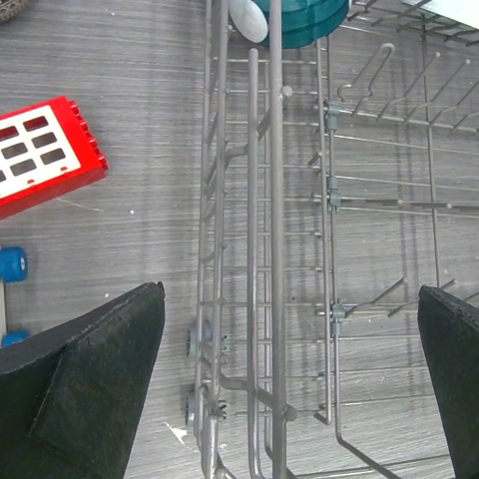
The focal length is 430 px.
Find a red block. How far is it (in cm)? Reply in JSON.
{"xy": [19, 159], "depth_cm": 31.9}
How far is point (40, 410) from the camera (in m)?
0.08
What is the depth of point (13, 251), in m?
0.32
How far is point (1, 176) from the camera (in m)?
0.31
